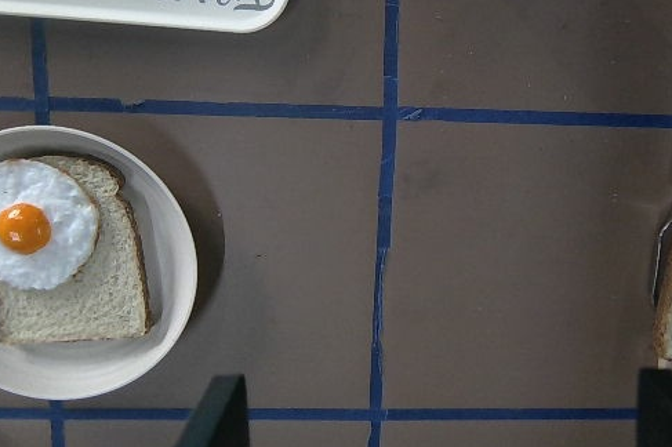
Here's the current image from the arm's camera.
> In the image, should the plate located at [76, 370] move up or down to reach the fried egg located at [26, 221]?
Up.
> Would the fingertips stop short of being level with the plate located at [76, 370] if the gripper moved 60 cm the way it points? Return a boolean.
False
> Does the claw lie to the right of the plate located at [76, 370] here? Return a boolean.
True
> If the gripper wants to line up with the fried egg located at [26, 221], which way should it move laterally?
Left.
